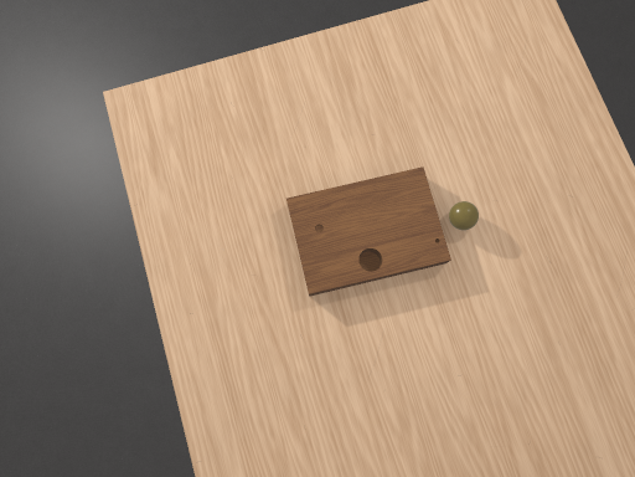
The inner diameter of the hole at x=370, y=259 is 32 mm.
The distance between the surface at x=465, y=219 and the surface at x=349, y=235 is 157 mm.
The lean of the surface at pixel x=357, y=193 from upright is 90 deg.
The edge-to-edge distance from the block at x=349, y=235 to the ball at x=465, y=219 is 17 mm.
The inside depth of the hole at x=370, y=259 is 25 mm.
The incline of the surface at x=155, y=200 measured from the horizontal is 0 deg.
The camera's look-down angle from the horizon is 78 deg.
